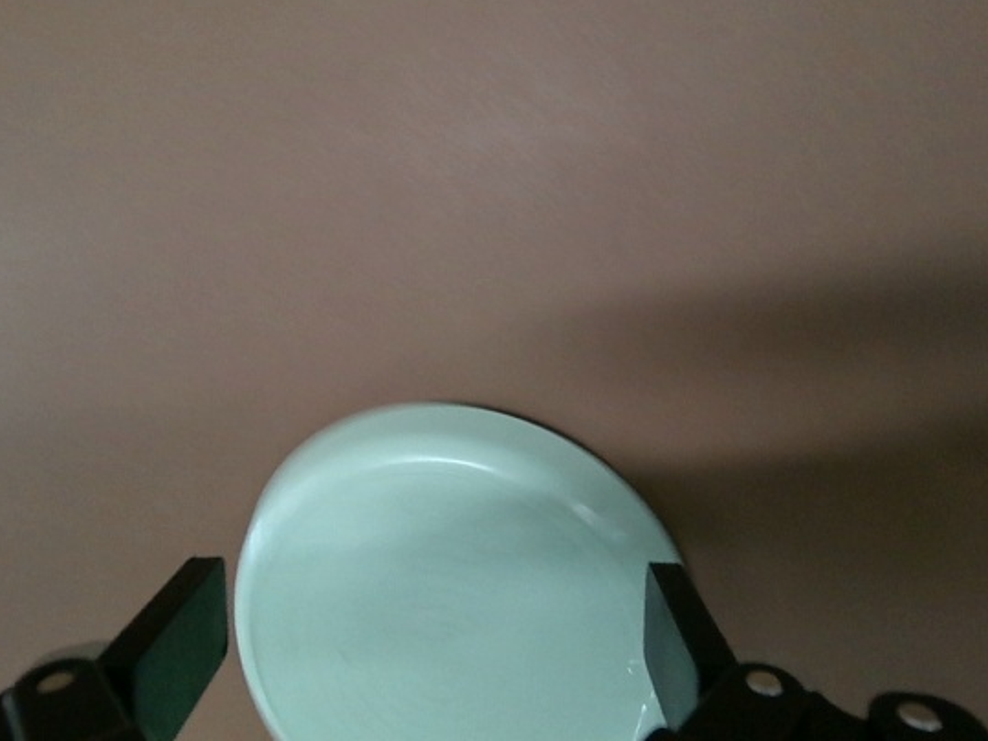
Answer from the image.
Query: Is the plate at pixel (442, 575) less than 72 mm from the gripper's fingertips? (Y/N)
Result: N.
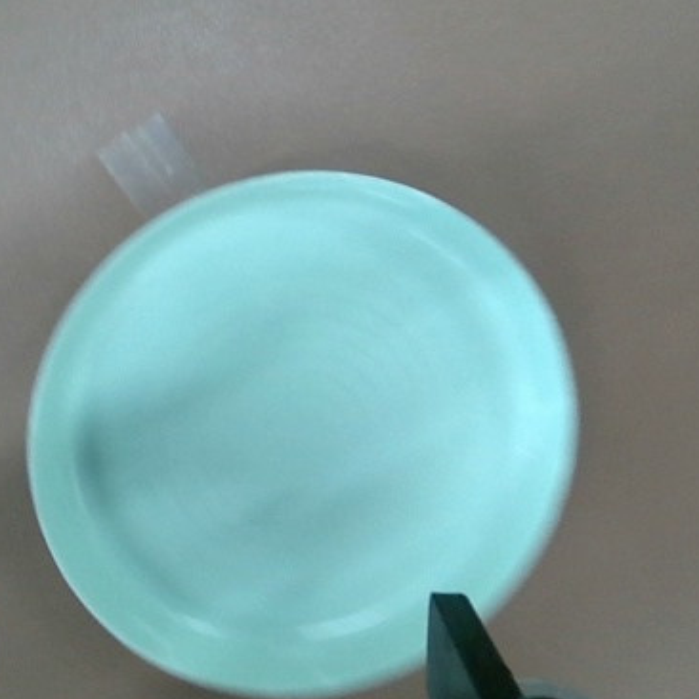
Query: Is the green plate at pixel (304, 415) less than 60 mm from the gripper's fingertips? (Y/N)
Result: N.
